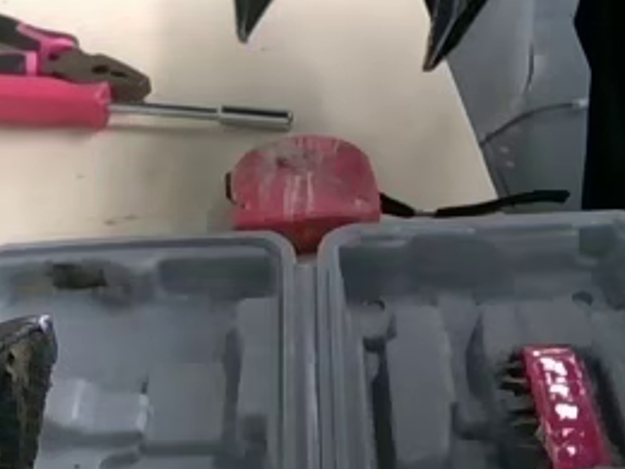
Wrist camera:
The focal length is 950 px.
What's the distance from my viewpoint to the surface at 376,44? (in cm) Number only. 47.9
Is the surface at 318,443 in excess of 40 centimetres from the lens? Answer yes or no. no
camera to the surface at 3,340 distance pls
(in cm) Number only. 8.8
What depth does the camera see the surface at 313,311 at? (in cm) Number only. 30.5
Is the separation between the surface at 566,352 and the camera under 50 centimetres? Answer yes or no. yes
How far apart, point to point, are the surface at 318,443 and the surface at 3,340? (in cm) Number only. 18.4
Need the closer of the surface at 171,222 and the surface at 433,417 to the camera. surface at 433,417
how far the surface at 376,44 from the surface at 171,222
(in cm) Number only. 16.0
